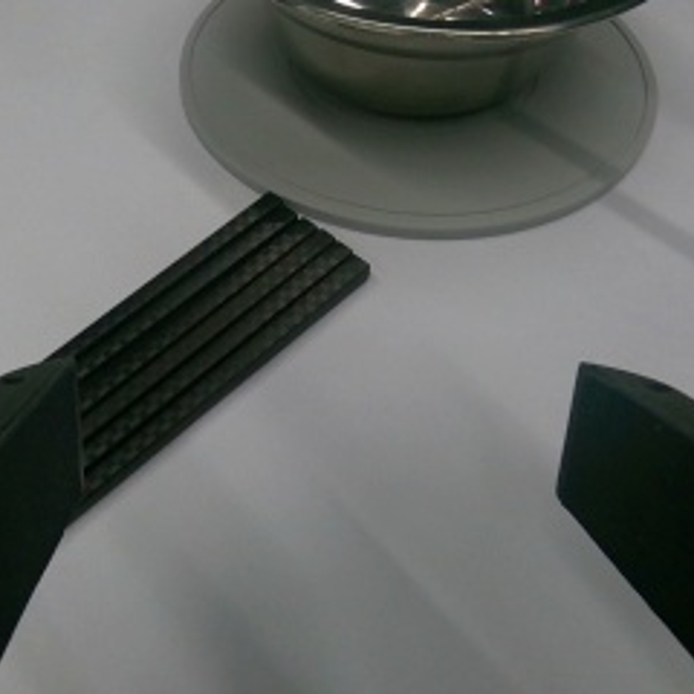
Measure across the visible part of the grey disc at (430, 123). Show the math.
Actual span ≈ 14.6 cm
Edge pixels: (186, 110), (648, 136)
Span in pixels = √((648 − 186)² + (136 − 110)²) = 463 px
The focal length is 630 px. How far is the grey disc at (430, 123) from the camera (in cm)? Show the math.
Distance from the camera = focal length × actual span / span in pixels = 630 × 14.6 / 463 = 19.9 cm
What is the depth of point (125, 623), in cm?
12.7
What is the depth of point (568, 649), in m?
0.122
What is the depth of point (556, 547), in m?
0.133
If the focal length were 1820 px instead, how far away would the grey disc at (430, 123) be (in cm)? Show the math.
Distance from the camera = focal length × actual span / span in pixels = 1820 × 14.6 / 463 = 57.4 cm
